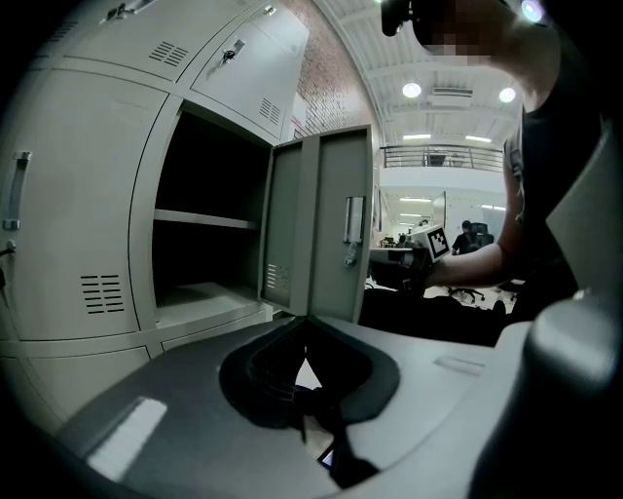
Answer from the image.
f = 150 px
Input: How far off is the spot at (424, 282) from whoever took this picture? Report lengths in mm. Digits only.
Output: 265
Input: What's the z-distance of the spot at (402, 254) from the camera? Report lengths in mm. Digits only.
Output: 248
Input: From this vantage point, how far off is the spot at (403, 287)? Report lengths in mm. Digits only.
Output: 265
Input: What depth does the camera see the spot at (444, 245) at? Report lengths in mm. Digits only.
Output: 235
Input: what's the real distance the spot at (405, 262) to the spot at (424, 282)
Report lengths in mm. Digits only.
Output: 82
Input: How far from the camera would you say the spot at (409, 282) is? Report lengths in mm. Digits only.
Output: 259
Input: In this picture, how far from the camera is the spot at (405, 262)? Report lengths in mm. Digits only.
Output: 248
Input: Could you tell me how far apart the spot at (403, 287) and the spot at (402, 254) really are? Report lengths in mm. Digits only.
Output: 71
